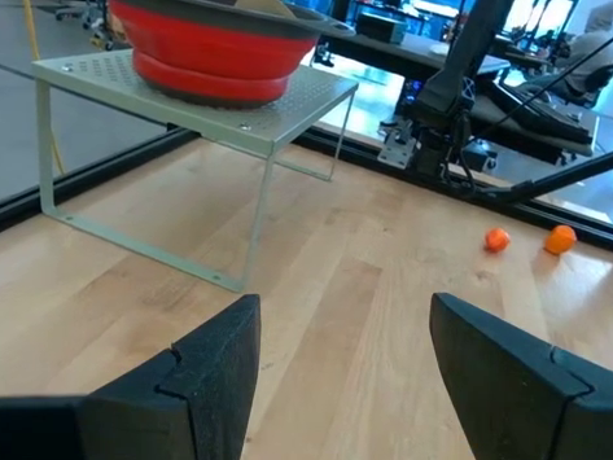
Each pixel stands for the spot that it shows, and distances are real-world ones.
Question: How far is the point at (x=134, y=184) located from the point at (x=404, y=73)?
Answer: 81.9cm

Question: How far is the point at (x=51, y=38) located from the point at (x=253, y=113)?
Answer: 467.2cm

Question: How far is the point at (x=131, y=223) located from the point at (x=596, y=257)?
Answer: 64.7cm

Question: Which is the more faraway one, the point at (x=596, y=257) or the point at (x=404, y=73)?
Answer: the point at (x=404, y=73)

